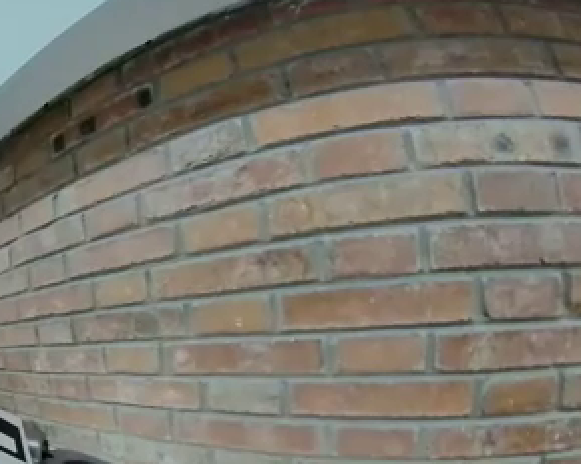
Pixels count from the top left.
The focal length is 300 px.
Give me the range from the camera to the spot at column 436, row 138.

36.4 cm

Give me the range from the camera to the spot at column 422, row 275.

34.7 cm

Give me the range from the camera to the spot at column 38, row 317.

43.2 cm

Give me the range from the camera to the spot at column 201, row 395.

36.8 cm

